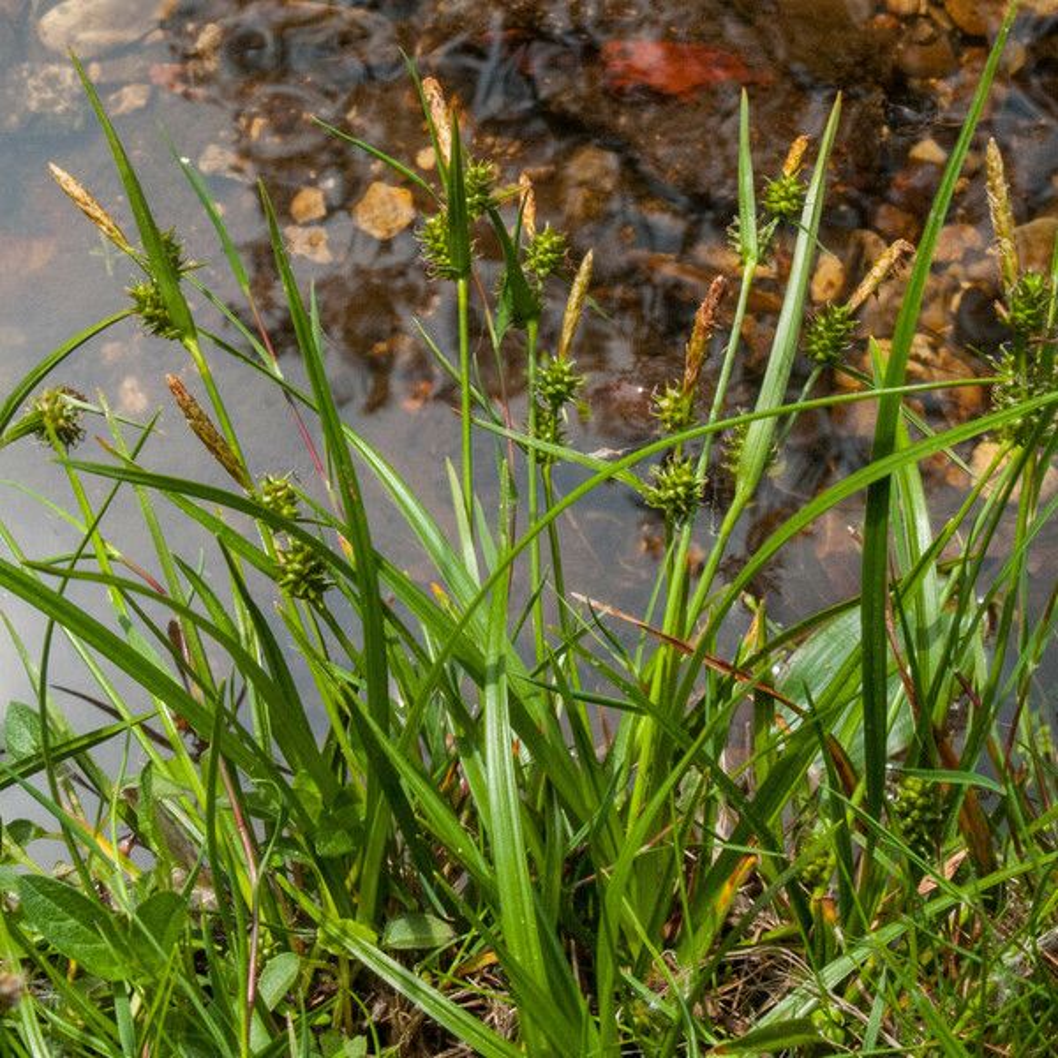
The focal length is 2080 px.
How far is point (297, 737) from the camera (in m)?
0.293
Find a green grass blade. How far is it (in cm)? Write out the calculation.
Pixel: (143, 223)
Edge pixels: (76, 60), (193, 339)
Size in pixels = sqrt((193 - 76)^2 + (339 - 60)^2) = 303 px
Real size ≈ 3.9 cm
Distance from the camera = focal length * real size / size in pixels = 2080 * 3.9 / 303 = 26.8 cm
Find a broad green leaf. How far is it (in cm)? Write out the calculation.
Pixel: (74, 926)
Edge pixels: (20, 879), (127, 974)
Size in pixels = sqrt((127 - 20)^2 + (974 - 879)^2) = 143 px
Real size ≈ 2.0 cm
Distance from the camera = focal length * real size / size in pixels = 2080 * 2.0 / 143 = 29.1 cm
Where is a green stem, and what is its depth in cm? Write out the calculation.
Pixel: (466, 397)
Edge pixels: (462, 277), (473, 538)
Size in pixels = sqrt((473 - 462)^2 + (538 - 277)^2) = 261 px
Real size ≈ 3.7 cm
Distance from the camera = focal length * real size / size in pixels = 2080 * 3.7 / 261 = 29.5 cm
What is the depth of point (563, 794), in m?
0.300
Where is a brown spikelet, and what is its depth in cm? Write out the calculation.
Pixel: (1000, 216)
Edge pixels: (990, 140), (1011, 290)
Size in pixels = sqrt((1011 - 990)^2 + (290 - 140)^2) = 151 px
Real size ≈ 2.0 cm
Distance from the camera = focal length * real size / size in pixels = 2080 * 2.0 / 151 = 27.5 cm
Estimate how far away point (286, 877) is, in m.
0.331
